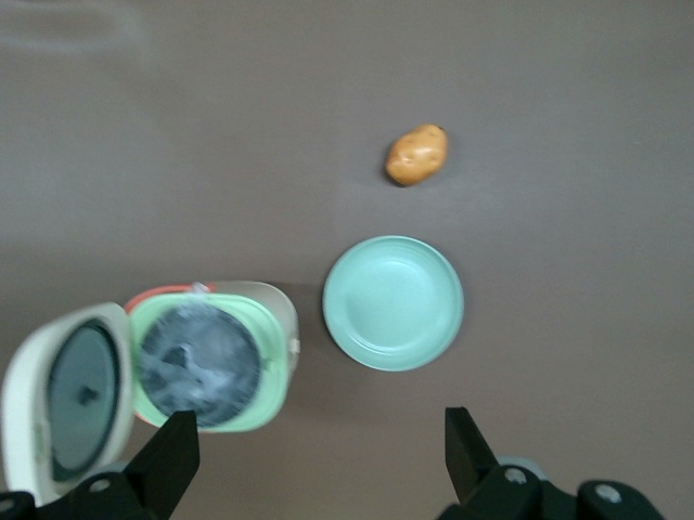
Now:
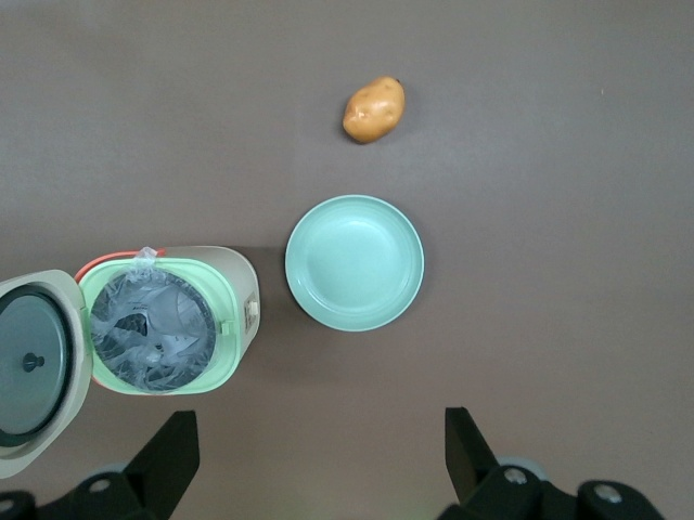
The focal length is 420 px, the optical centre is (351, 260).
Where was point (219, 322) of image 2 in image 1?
[265, 359]
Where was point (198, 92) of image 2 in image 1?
[247, 134]
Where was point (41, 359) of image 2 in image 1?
[93, 391]
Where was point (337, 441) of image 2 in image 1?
[368, 485]
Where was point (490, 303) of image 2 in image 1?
[527, 347]
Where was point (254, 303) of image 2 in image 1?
[295, 341]
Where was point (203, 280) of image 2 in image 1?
[251, 316]
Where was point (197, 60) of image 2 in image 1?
[247, 104]
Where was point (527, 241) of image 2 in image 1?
[564, 285]
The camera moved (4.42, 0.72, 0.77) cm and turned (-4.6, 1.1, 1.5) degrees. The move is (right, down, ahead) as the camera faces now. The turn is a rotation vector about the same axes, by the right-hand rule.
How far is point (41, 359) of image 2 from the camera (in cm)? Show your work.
Same point in image 1: (93, 391)
Lens distortion: small
With the camera's turn undone = (93, 391) rotated by (4.6, -1.1, -1.5) degrees = (91, 363)
Shift in x = 91 − 41 = 50 px
Pixels from centre = 91 − 351 = -260 px
Depth = (focal length × move right − pixels from centre × move ahead) / shift = (420 × 4.42 − (-260) × 0.77) / 50 = (1856.4 − (-200.2)) / 50 = 2056.6 / 50 = 41.1 cm
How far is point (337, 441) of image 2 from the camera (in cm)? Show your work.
Same point in image 1: (368, 485)
Lens distortion: small
With the camera's turn undone = (368, 485) rotated by (4.6, -1.1, -1.5) degrees = (365, 443)
Shift in x = 365 − 337 = 28 px
Pixels from centre = 365 − 351 = 14 px
Depth = (focal length × move right − pixels from centre × move ahead) / shift = (420 × 4.42 − 14 × 0.77) / 28 = (1856.4 − 10.78) / 28 = 1845.62 / 28 = 65.9 cm
